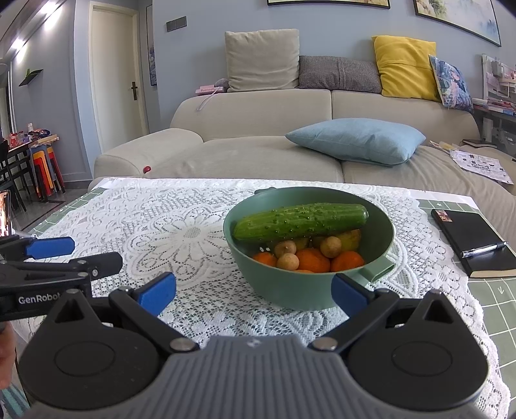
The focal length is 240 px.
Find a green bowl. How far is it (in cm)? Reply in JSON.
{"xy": [291, 290], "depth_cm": 20.7}
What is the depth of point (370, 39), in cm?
104.7
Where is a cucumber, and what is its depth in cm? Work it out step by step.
Pixel: (323, 219)
Edge pixels: (234, 228), (368, 214)
Size in the image = √((368 − 234)² + (228 − 214)²) = 135 px
Actual size ≈ 15.7 cm
Depth = focal length × actual size / size in the image = 240 × 15.7 / 135 = 27.9 cm
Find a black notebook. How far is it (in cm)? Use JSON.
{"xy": [457, 228], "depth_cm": 33.2}
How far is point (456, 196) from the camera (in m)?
0.49
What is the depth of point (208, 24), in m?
1.23
